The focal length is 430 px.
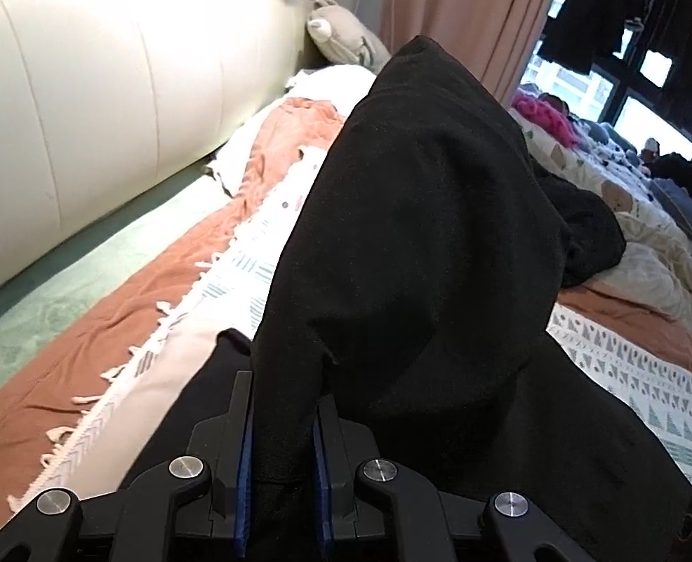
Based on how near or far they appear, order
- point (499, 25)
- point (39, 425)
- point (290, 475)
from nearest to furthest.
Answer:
point (290, 475) < point (39, 425) < point (499, 25)

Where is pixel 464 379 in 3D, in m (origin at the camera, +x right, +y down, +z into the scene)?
(0.044, 0.035, 0.150)

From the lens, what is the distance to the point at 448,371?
0.149m

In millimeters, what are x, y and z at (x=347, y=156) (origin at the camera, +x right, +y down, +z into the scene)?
(1, -40, 133)

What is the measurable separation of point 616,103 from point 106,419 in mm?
2974

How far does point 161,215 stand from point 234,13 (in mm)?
460

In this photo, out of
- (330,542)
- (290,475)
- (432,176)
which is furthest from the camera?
(432,176)

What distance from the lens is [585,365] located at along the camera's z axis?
0.839m

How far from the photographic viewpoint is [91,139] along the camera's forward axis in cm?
47.8

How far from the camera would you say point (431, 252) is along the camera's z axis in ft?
0.461

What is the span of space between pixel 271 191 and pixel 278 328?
2.375ft

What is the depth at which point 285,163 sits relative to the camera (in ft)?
2.755

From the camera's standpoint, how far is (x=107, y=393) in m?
0.422

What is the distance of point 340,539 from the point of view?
0.066m

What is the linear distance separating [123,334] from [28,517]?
0.501 m

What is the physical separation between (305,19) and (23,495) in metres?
1.314

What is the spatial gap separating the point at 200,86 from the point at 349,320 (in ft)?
2.432

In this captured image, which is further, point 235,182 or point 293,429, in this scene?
point 235,182

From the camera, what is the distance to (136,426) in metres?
0.371

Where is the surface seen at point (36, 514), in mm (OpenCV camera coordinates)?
(-52, 42, 52)

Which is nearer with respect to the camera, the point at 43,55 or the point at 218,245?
the point at 43,55

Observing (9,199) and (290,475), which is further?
(9,199)

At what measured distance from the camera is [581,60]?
165.7 cm
